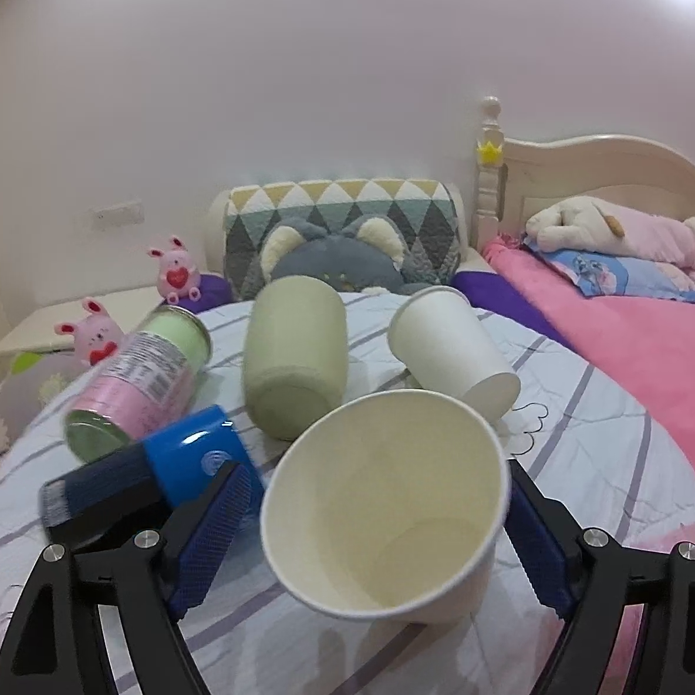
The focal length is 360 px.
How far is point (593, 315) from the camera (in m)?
0.699
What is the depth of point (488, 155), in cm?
92.4
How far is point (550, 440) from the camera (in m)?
0.219
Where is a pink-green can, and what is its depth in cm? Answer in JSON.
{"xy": [146, 384], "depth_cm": 18.9}
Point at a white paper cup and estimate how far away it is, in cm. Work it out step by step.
Position in the image: (436, 334)
Endpoints: (407, 300), (504, 413)
Apparent size = √((504 - 407)² + (413 - 300)²) = 149 px
True size ≈ 10.3 cm
Distance from the camera = focal length × true size / apparent size = 360 × 10.3 / 149 = 24.9 cm
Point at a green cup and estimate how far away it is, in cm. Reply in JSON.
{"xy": [296, 358], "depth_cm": 20.8}
